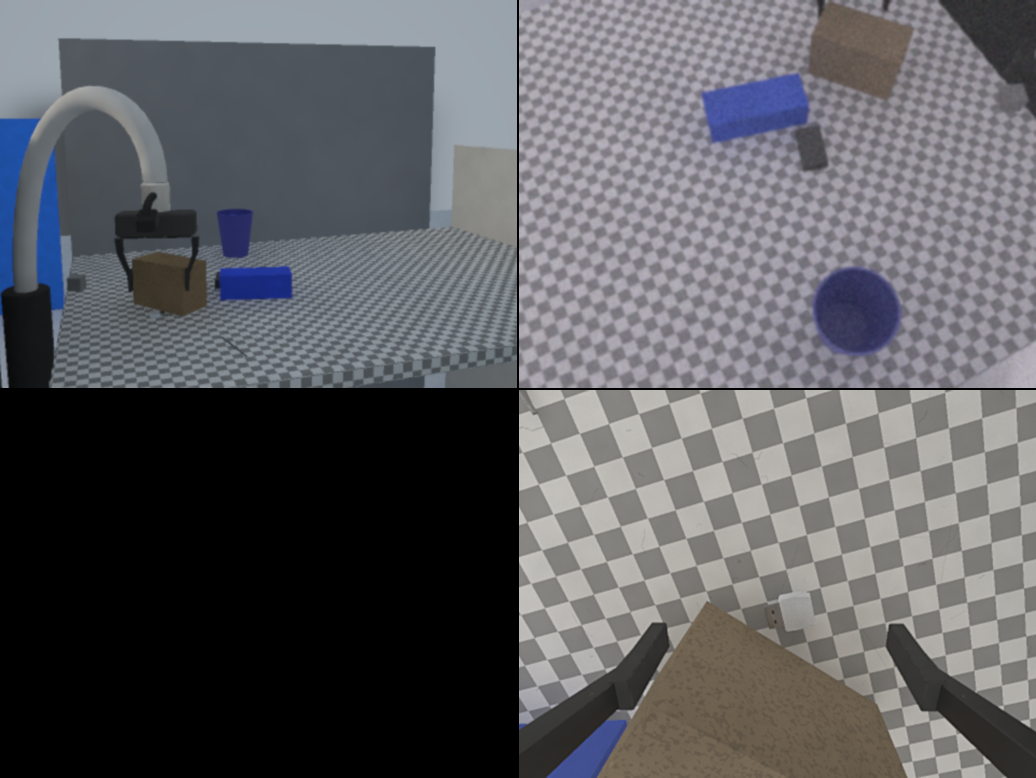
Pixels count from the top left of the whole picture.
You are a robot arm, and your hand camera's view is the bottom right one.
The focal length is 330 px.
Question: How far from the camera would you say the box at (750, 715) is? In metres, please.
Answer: Looks like 0.131 metres.

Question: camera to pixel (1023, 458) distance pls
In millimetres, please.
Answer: I'd estimate 164 millimetres.

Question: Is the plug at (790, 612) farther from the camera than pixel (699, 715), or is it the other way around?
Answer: The plug at (790, 612) is further away.

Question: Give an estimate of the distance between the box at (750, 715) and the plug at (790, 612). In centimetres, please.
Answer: Just about 6.7 centimetres.

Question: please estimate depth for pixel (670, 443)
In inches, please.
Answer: That's 6.4 inches.

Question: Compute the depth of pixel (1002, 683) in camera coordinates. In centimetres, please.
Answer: Maybe 20.7 centimetres.

